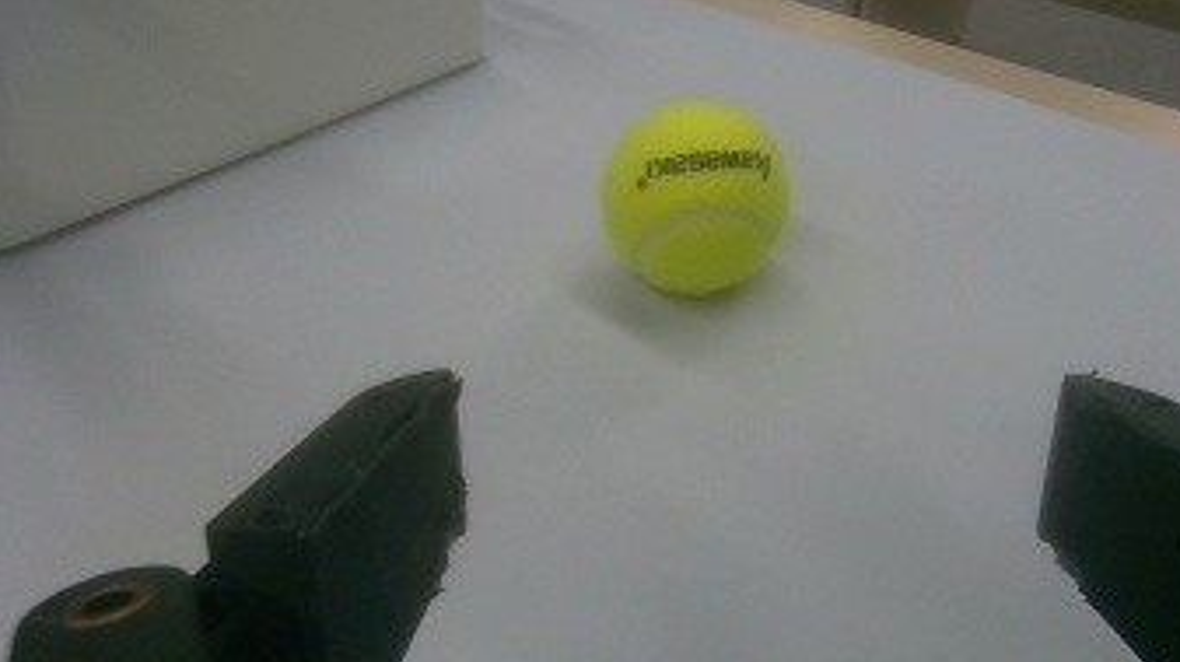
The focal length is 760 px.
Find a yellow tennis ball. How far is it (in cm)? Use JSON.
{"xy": [695, 197], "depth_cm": 24.5}
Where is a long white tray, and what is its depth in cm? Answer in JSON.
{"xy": [187, 64], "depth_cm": 31.8}
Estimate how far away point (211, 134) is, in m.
0.34
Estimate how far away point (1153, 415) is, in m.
0.08
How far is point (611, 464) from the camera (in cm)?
23.5
